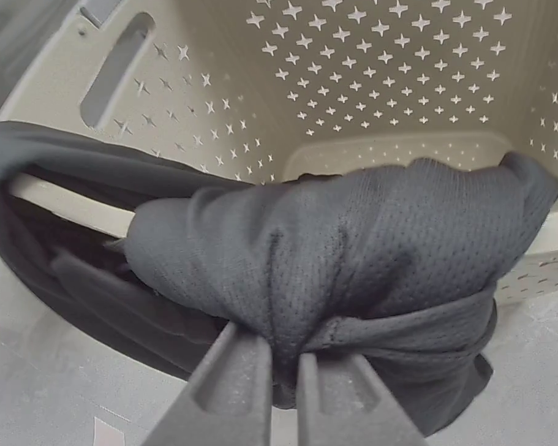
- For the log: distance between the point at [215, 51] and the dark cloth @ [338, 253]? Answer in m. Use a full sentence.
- The estimated distance from the dark cloth @ [338, 253] to the point at [215, 51] is 0.281 meters.
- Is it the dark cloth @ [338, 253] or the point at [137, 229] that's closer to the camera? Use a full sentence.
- Out of the dark cloth @ [338, 253] and the point at [137, 229], closest to the camera is the dark cloth @ [338, 253].
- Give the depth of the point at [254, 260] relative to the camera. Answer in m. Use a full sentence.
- The distance from the camera to the point at [254, 260] is 0.086 meters.
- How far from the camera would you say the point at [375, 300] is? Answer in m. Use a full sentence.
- The distance between the lens and the point at [375, 300] is 0.084 meters.
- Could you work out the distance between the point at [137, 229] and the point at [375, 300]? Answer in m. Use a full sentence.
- In the real scene, the point at [137, 229] and the point at [375, 300] are separated by 0.078 meters, point to point.
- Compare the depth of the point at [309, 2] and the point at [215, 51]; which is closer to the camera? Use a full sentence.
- When the point at [309, 2] and the point at [215, 51] are compared by distance to the camera, the closer is the point at [309, 2].
